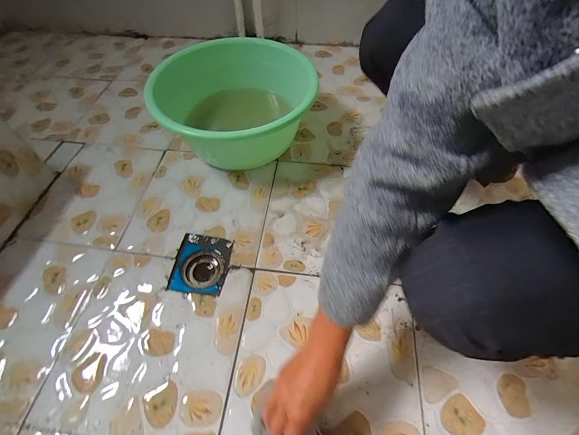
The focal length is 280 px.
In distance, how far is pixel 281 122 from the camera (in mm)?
575

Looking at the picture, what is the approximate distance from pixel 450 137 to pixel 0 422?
0.725 m

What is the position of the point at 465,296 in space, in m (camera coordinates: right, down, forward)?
(0.135, 0.061, 0.218)

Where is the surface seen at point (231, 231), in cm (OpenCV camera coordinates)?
(-12.9, 3.2, 62.9)

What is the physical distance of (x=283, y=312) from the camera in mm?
533

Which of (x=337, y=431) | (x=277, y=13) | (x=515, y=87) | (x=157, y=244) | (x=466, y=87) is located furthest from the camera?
(x=277, y=13)

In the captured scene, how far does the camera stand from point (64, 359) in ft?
1.623

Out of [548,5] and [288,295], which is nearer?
[548,5]

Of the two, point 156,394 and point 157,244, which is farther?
point 157,244

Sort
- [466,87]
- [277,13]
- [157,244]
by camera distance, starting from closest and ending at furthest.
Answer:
[466,87] < [157,244] < [277,13]

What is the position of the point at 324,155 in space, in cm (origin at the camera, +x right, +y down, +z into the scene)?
(9.3, -16.4, 75.7)

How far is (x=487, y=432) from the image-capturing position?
41.9 centimetres

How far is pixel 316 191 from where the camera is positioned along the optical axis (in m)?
0.689

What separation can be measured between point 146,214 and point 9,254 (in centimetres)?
27.3

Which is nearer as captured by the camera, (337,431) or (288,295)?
(337,431)

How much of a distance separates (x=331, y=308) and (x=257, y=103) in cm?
70.0

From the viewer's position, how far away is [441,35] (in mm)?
201

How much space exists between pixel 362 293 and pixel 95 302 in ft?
1.686

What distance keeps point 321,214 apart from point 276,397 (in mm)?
384

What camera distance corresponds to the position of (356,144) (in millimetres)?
767

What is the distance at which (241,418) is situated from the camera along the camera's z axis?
17.39 inches

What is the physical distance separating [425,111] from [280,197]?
472 mm

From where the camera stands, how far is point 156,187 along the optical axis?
71.2 centimetres
